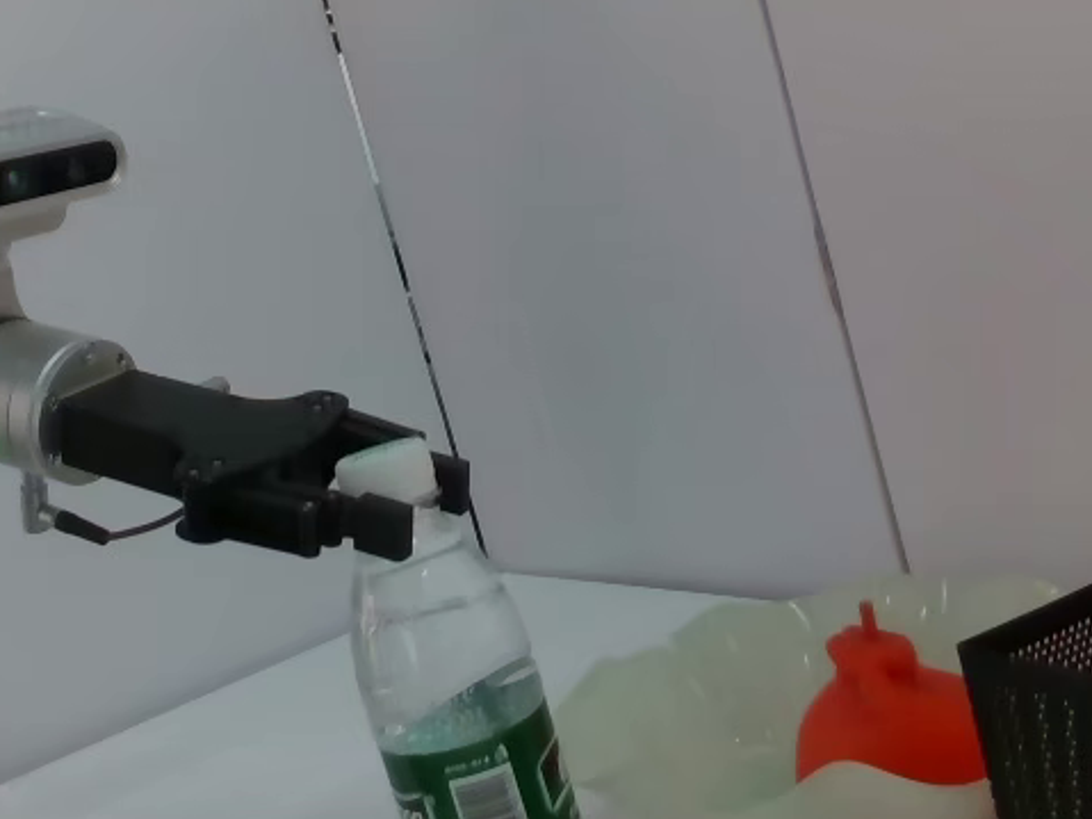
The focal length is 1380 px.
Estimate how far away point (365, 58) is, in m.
1.019
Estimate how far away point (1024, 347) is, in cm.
65.1
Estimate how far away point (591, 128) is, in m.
0.850
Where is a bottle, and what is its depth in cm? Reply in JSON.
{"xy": [450, 685], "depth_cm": 44.3}
